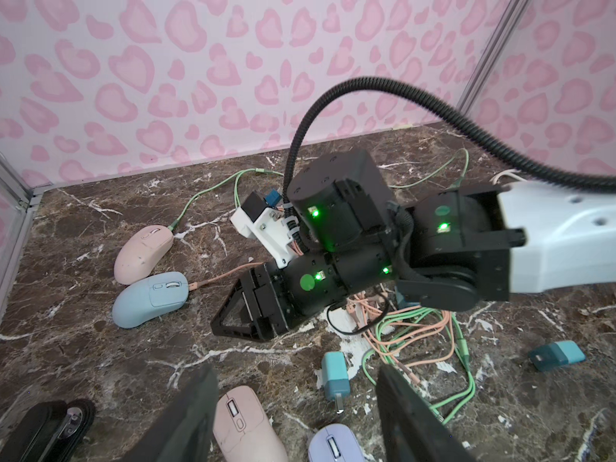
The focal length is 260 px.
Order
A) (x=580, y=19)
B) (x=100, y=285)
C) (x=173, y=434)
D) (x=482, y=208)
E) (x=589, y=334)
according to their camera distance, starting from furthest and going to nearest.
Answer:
(x=580, y=19), (x=589, y=334), (x=100, y=285), (x=482, y=208), (x=173, y=434)

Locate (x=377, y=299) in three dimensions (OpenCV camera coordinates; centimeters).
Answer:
(11.5, 10.8, 43.8)

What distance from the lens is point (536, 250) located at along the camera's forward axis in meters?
0.156

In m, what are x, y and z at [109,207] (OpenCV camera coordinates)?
(-0.400, -0.044, 0.502)

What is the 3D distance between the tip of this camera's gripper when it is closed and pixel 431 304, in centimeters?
13.1

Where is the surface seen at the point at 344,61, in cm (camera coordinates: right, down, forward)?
(8.6, -37.8, 61.8)

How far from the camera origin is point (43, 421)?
25.2cm

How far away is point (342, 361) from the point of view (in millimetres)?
336

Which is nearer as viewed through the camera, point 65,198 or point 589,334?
point 589,334

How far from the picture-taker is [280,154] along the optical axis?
0.659 metres

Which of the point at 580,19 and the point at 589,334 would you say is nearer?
the point at 589,334

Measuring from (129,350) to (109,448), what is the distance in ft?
0.336

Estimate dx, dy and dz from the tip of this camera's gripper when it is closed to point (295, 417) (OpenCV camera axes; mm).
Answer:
(-12, 172, 233)

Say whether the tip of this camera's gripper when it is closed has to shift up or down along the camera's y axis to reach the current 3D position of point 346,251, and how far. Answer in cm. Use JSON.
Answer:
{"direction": "up", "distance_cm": 3.2}

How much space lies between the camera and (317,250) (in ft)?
0.860

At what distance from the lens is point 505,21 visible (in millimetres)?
696

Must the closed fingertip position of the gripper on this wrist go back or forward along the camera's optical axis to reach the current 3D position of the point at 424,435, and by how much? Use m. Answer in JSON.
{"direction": "back", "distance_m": 0.028}

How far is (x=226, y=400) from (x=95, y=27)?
579 millimetres

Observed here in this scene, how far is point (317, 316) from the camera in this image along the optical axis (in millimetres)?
410

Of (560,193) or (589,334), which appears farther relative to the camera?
(589,334)

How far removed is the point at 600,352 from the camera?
423mm

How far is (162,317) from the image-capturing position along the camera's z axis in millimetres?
386

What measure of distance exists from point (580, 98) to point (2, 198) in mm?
1267

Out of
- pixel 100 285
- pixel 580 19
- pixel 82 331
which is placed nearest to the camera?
pixel 82 331

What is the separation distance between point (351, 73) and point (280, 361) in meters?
0.626

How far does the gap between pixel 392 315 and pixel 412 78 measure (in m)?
0.622

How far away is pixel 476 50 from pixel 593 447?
83.5cm
